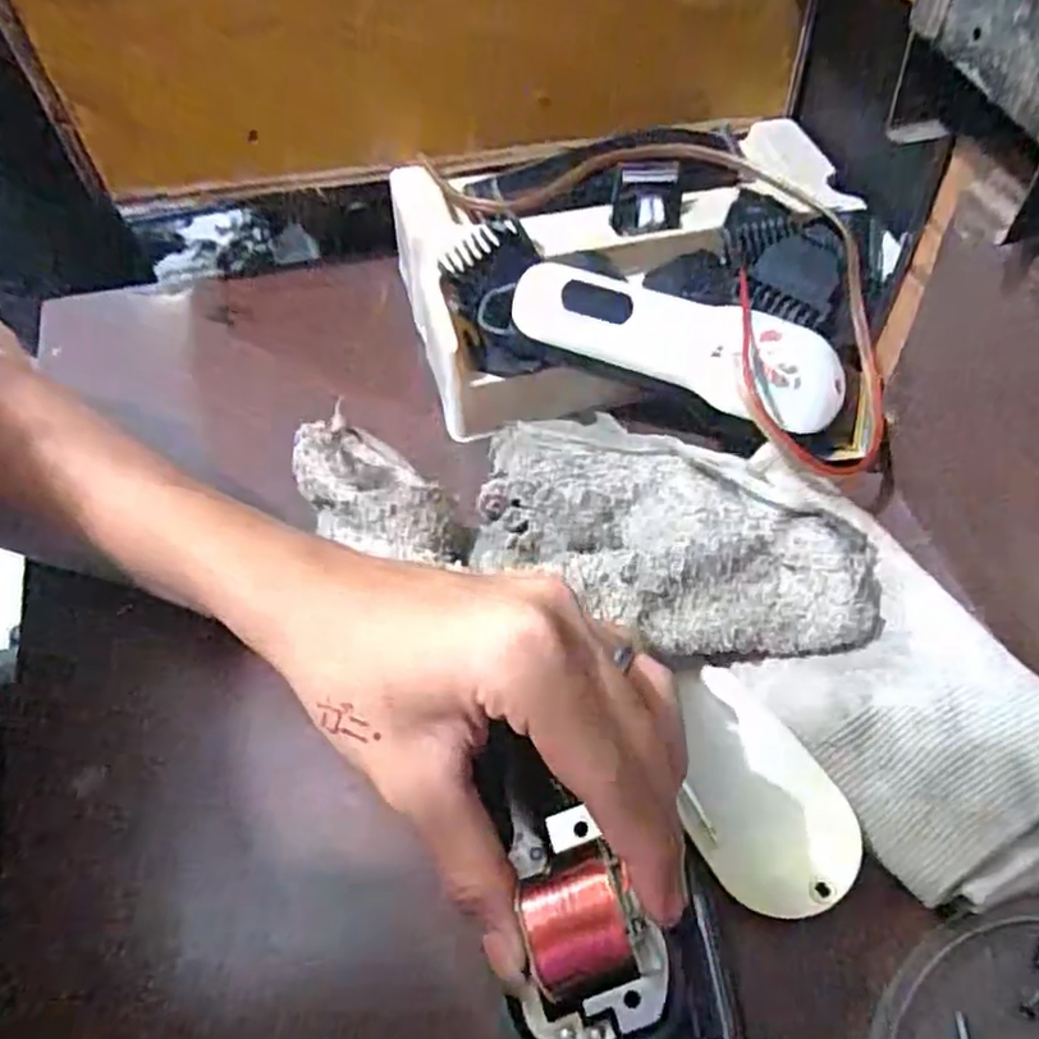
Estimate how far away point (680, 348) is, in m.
0.311
